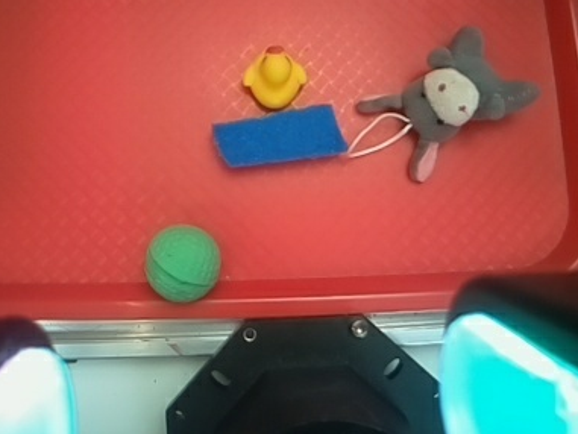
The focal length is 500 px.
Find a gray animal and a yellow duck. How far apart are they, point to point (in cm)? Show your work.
Gray animal: at (449, 100), depth ≈ 26.7 cm
Yellow duck: at (273, 79), depth ≈ 28.6 cm
Difference in the image plane ≈ 9.5 cm
Depth difference = 28.6 − 26.7 = 1.9 cm
Straight-line distance = √(difference in the image plane² + depth difference²) = √(9.5² + 1.9²) = 9.7 cm
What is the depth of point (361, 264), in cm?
29.3
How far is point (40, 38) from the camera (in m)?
0.308
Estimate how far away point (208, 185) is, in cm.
29.8
